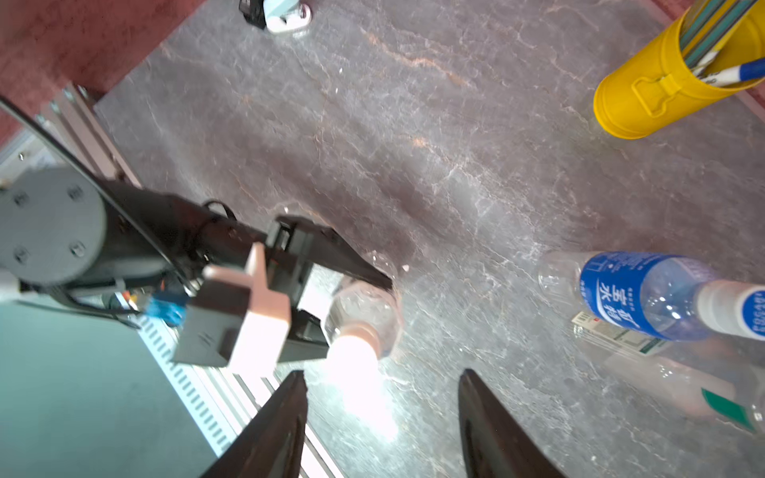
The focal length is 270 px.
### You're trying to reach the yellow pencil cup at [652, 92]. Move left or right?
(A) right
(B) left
A

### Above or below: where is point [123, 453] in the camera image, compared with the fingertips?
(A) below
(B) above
A

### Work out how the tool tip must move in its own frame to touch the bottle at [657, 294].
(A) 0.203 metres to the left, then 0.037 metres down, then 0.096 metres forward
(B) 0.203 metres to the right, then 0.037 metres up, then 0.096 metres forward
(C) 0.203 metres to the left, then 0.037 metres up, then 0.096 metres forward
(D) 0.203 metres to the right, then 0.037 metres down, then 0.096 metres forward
D

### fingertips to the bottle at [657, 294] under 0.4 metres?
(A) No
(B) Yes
B

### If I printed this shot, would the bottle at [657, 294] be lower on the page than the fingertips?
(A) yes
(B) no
B

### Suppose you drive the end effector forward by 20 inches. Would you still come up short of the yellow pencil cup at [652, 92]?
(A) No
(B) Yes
A

